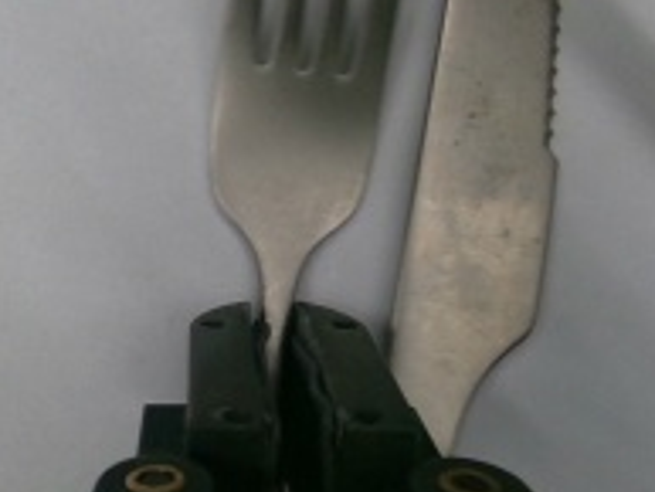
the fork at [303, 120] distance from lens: 91 mm
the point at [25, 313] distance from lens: 99 mm
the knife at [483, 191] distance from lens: 110 mm
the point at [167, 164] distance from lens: 104 mm
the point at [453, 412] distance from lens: 108 mm
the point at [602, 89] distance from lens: 115 mm
